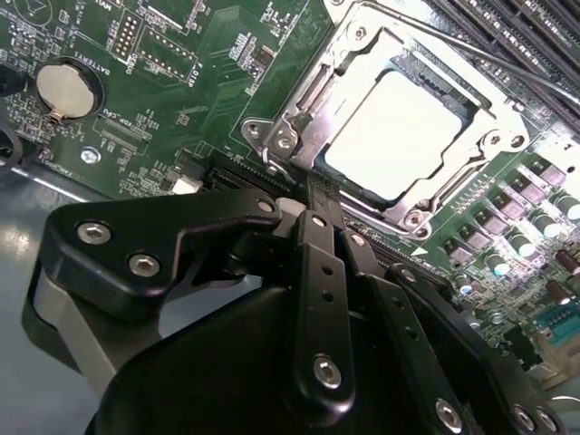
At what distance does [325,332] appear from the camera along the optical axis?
0.074 m

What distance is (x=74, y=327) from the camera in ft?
0.231

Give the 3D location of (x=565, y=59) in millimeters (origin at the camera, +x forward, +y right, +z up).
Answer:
(130, 102, 57)

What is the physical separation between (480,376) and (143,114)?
14.4 cm

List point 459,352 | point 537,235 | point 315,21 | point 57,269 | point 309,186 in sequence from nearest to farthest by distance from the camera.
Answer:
point 57,269 < point 459,352 < point 315,21 < point 309,186 < point 537,235

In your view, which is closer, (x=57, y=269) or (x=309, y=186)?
(x=57, y=269)

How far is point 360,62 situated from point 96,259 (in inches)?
4.13

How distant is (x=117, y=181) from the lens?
15.9 cm

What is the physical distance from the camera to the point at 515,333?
0.214 meters

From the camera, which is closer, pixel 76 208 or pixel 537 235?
pixel 76 208

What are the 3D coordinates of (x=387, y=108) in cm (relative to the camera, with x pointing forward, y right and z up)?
(13.4, 3.7, 4.0)

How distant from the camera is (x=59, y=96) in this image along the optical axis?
13.2 cm

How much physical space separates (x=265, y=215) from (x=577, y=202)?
0.143 m

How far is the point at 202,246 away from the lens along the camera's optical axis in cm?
9.7

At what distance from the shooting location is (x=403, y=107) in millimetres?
133

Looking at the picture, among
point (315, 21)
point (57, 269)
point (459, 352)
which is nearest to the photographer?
point (57, 269)

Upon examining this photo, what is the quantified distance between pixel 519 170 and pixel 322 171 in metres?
0.088

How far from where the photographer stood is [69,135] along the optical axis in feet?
0.482

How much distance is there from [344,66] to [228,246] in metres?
0.076

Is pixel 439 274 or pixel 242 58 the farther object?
pixel 439 274

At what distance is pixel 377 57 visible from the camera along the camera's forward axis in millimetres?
125

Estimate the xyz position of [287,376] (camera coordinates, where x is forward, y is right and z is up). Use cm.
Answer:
(6.4, 0.0, -2.9)

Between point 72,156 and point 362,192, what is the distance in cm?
12.6
